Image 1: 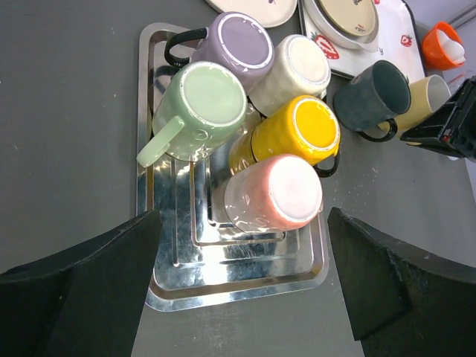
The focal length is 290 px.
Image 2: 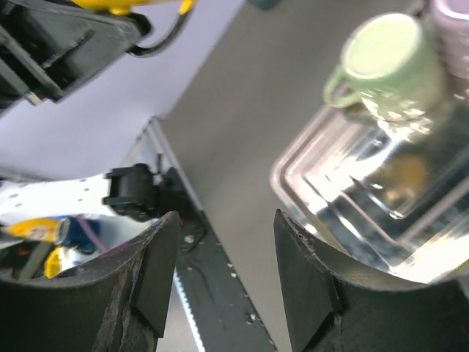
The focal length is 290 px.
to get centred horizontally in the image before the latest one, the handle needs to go right.
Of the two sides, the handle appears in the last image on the right.
